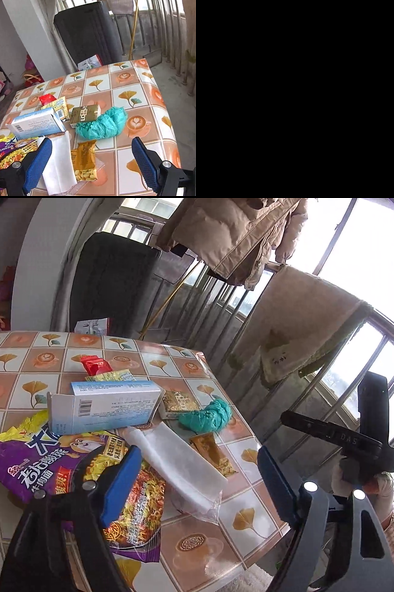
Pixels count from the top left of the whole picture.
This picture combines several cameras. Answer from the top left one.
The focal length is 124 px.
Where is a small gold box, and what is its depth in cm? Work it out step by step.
Position in the image: (85, 113)
Endpoints: (70, 118), (100, 109)
Size in the image = sqrt((100 - 70)**2 + (118 - 109)**2) = 31 px
Actual size ~ 8.1 cm
Distance from the camera = focal length * actual size / size in the image = 124 * 8.1 / 31 = 32.4 cm
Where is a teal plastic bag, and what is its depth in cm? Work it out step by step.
Position in the image: (103, 124)
Endpoints: (98, 116), (108, 138)
Size in the image = sqrt((108 - 98)**2 + (138 - 116)**2) = 24 px
Actual size ~ 5.0 cm
Distance from the camera = focal length * actual size / size in the image = 124 * 5.0 / 24 = 25.8 cm
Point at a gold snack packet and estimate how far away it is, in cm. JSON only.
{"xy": [84, 162], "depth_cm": 21.5}
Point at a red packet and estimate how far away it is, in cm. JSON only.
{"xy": [47, 98], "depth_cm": 40.8}
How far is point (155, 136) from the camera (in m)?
0.236
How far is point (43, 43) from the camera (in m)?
0.978
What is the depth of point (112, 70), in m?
0.472
